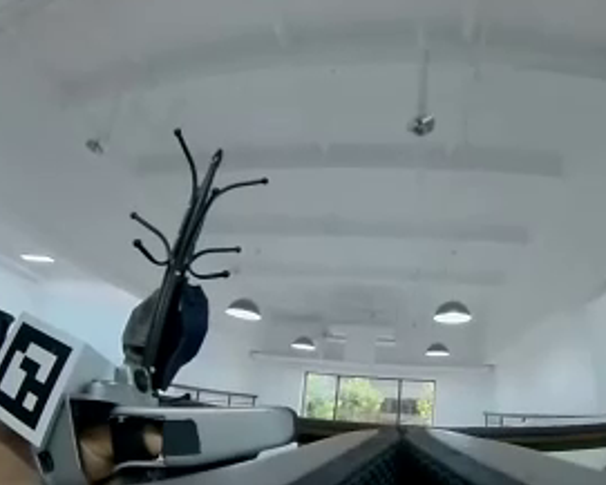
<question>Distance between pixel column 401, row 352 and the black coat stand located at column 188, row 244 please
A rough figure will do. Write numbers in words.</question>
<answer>Seven hundred thirty-two centimetres</answer>
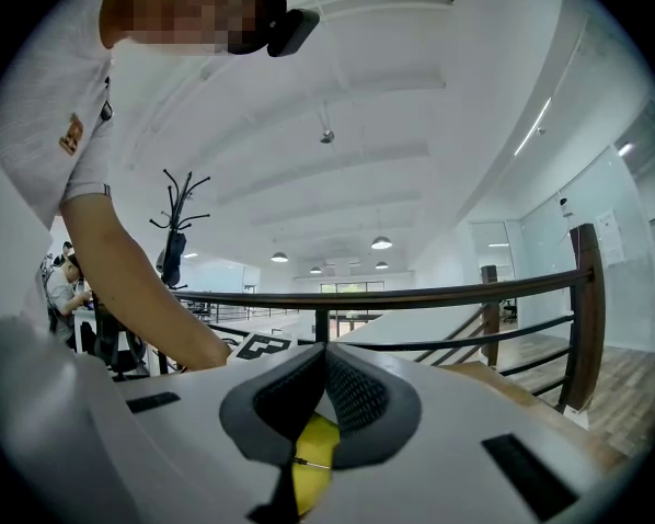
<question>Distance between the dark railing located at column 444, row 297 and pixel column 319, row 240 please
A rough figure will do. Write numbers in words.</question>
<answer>Six hundred forty-nine centimetres</answer>
